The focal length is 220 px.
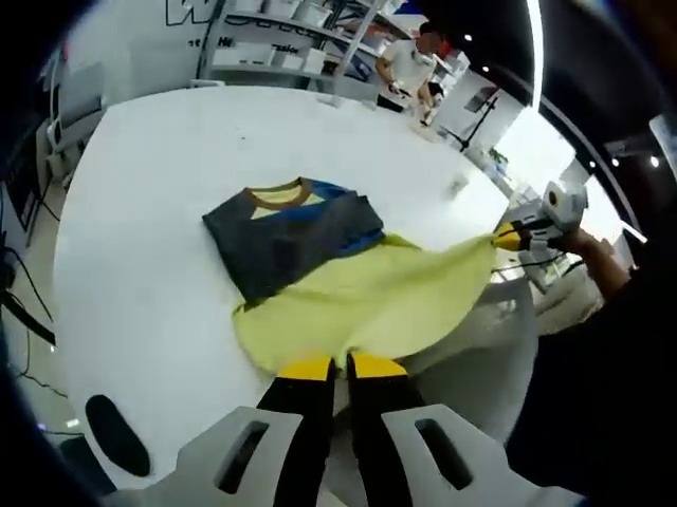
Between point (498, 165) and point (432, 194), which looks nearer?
point (432, 194)

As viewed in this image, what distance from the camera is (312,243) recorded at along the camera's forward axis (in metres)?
0.34

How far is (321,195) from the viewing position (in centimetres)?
43.9

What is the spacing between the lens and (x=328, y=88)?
91.68 inches

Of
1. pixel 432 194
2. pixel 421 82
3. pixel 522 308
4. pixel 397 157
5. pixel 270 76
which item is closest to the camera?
pixel 522 308

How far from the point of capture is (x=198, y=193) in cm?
32.8

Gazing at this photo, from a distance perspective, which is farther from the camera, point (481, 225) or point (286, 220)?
point (481, 225)

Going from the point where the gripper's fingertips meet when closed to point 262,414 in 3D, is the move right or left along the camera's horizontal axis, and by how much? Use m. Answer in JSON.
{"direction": "left", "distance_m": 0.023}

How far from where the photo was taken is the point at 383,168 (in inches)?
26.22

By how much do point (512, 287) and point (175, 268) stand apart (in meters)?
0.55

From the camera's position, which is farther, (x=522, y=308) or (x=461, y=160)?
(x=461, y=160)

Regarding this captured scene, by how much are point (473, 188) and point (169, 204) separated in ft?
4.24

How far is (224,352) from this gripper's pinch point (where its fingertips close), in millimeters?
173

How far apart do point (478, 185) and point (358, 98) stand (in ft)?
3.30

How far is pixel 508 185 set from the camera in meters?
2.47

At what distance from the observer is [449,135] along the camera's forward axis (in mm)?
1738

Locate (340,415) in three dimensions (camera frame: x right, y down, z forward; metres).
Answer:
(-0.003, 0.193, 0.214)

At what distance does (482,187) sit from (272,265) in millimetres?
1421

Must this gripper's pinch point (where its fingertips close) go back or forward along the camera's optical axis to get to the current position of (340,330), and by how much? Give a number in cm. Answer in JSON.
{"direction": "forward", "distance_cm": 15.6}

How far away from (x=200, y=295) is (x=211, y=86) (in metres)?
1.43

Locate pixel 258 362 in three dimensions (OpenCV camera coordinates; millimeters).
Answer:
(-95, 126, 220)

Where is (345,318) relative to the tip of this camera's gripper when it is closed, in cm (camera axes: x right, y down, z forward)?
(0.6, 3.9, 17.0)

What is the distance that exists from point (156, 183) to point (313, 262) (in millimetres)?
342

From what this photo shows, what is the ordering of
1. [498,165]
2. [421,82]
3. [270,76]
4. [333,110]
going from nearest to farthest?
[333,110], [421,82], [270,76], [498,165]

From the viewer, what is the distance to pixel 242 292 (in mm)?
250

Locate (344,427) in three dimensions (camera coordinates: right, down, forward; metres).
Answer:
(0.002, 0.203, 0.202)

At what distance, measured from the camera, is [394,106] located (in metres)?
1.56
